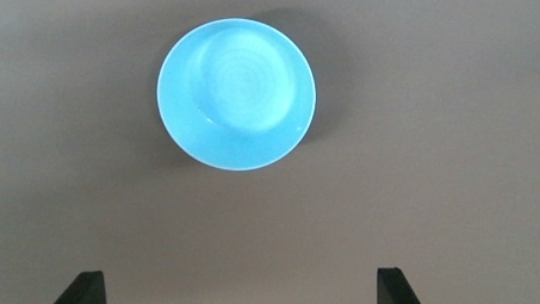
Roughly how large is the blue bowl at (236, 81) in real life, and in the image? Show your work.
Actual span ~ 12.2 cm
Opposite edges: (157, 94), (315, 94)
Span in pixels = 315 - 157 = 158 px
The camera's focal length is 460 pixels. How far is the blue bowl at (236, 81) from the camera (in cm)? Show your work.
Depth = focal length * actual span / span in pixels = 460 * 12.2 / 158 = 35.5 cm
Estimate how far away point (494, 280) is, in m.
0.45
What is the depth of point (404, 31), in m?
0.38
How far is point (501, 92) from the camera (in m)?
0.39
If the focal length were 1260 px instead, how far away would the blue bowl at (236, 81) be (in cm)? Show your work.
Depth = focal length * actual span / span in pixels = 1260 * 12.2 / 158 = 97.3 cm
